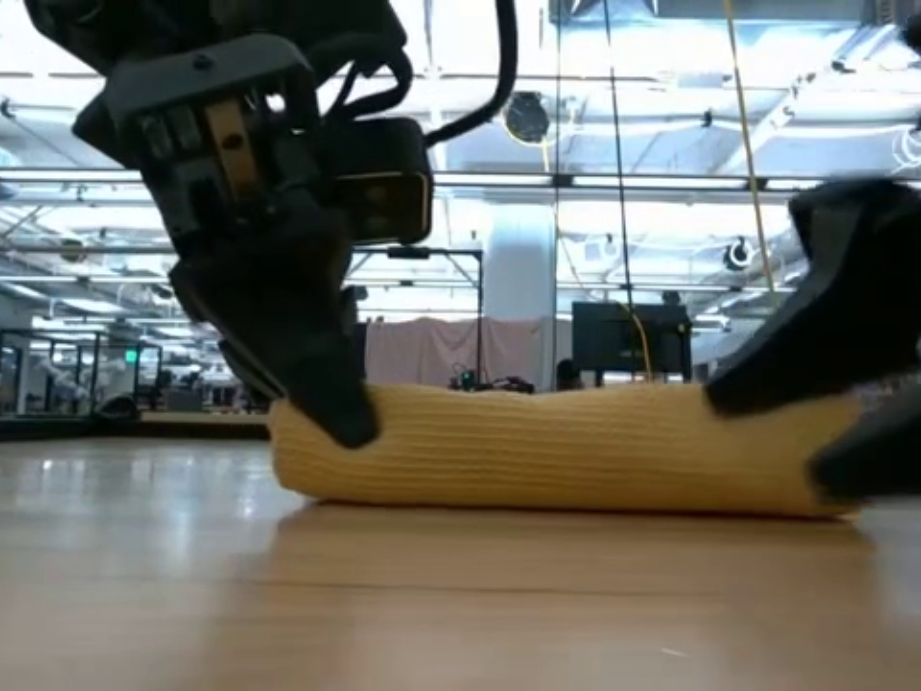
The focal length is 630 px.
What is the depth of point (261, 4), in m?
0.256
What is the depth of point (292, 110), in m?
0.206
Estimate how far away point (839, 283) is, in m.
0.196
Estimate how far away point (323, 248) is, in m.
0.222
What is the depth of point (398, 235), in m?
0.289
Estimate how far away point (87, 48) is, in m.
0.287
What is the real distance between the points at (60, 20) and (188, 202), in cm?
13.1
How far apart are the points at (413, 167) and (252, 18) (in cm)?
8.6
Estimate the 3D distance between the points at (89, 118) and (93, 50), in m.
0.030
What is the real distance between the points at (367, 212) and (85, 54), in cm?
15.7
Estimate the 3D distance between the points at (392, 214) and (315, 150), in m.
0.044
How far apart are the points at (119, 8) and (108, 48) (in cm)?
2.0
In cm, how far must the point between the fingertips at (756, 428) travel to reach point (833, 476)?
3.2
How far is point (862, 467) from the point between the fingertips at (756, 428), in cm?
3.5
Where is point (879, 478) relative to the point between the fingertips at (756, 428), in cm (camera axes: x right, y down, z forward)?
1.0, 0.6, -3.4
